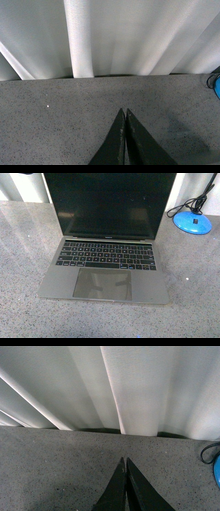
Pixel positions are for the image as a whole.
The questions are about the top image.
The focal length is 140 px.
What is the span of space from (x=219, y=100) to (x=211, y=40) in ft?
0.557

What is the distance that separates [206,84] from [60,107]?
1.385 ft

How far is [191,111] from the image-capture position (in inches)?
13.99

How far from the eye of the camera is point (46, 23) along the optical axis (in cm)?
25.6

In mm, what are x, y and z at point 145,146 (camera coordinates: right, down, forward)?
(17, 29, 64)

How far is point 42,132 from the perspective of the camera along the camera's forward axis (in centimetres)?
28.5

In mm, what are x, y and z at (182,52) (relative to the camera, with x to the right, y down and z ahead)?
(180, -78, 336)

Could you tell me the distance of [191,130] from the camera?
0.328 meters

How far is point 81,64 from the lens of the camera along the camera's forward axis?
12.05 inches

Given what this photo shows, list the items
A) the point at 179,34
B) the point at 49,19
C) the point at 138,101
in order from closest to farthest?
1. the point at 49,19
2. the point at 179,34
3. the point at 138,101

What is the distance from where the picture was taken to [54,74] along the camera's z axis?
359 mm

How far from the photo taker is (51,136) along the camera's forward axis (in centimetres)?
28.4

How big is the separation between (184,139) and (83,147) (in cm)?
23.0

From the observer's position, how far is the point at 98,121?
312mm

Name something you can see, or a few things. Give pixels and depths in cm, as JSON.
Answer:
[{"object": "white curtain", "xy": [110, 34], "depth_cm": 29.5}]

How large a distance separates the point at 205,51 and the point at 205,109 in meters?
0.159

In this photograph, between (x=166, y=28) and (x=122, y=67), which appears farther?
(x=122, y=67)

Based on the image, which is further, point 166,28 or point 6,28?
point 166,28
